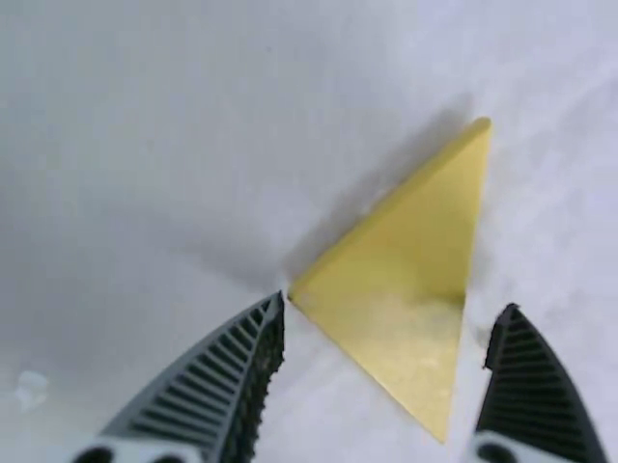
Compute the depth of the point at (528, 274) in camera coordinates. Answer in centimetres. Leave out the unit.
12.6
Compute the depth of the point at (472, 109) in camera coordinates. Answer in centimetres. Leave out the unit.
11.4
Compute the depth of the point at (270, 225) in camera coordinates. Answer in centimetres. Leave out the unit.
12.3
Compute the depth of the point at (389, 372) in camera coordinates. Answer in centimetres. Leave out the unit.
13.0
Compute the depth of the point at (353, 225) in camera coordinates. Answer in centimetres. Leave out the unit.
12.2
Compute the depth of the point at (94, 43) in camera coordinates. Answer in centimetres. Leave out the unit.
11.0
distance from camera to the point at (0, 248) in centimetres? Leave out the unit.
12.5
